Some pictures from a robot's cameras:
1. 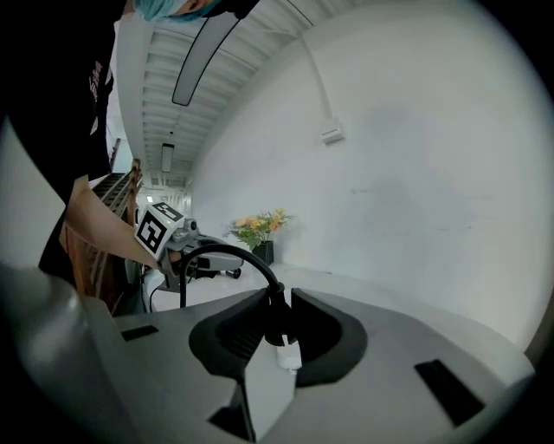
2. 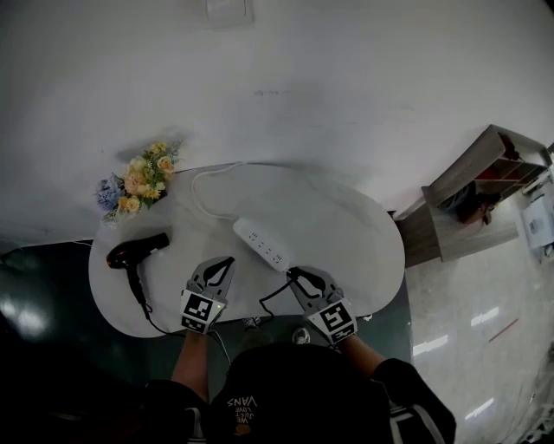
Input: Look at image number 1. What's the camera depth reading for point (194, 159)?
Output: 2751 mm
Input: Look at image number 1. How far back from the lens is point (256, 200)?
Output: 872 mm
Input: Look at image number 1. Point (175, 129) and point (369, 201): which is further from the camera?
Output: point (175, 129)
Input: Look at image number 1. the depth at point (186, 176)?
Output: 3150 mm
